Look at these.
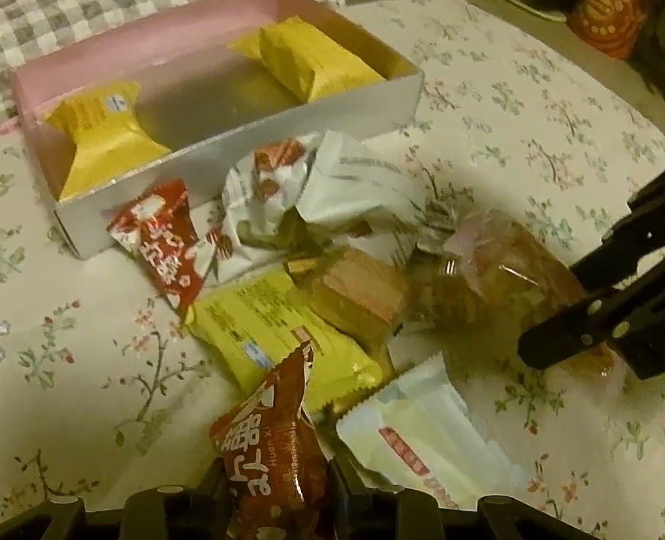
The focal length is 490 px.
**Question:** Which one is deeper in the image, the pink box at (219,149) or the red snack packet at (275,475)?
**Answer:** The pink box.

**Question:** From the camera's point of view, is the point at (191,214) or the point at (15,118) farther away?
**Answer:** The point at (15,118).

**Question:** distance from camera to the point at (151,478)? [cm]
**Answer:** 19.7cm.

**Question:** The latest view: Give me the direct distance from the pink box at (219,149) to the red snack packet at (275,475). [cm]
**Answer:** 19.9cm.

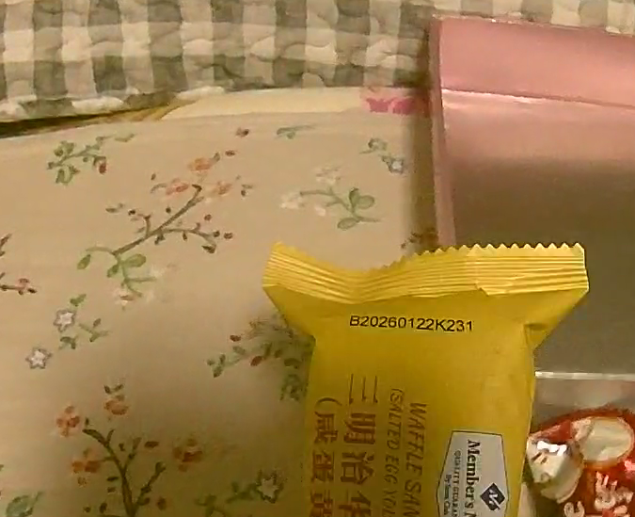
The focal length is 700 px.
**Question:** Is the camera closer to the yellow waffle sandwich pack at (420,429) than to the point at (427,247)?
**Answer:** Yes.

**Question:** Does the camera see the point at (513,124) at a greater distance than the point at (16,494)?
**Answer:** Yes.

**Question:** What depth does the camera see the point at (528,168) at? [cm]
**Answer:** 31.6cm.

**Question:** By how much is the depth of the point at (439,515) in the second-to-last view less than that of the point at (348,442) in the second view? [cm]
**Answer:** 4.0cm.

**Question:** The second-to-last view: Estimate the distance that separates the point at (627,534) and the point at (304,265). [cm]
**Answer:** 23.0cm.

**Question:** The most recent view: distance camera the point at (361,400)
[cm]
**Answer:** 12.8cm.

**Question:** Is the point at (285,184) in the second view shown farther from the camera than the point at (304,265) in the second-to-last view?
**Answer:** Yes.

